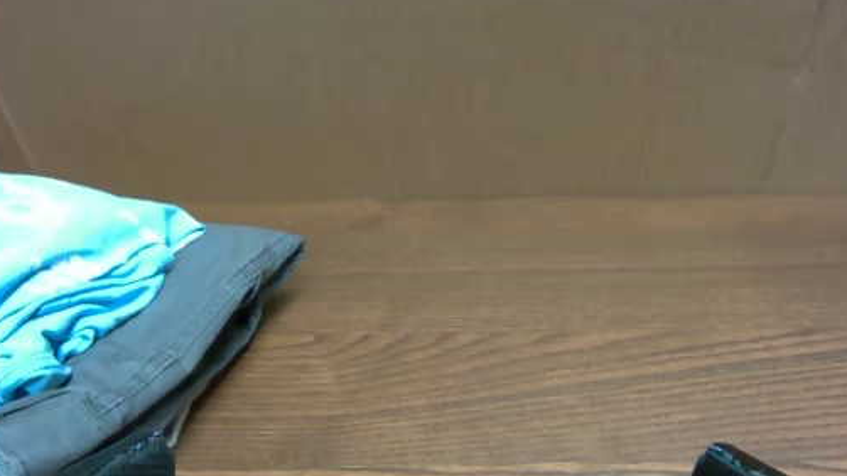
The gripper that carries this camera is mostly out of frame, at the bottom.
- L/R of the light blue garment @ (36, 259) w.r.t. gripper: Left.
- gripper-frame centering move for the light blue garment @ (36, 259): Left 22.9 cm, down 5.8 cm.
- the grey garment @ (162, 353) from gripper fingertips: 24.9 cm.
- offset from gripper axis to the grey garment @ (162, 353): Left 14.9 cm, down 9.8 cm.
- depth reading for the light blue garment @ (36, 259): 31.0 cm.
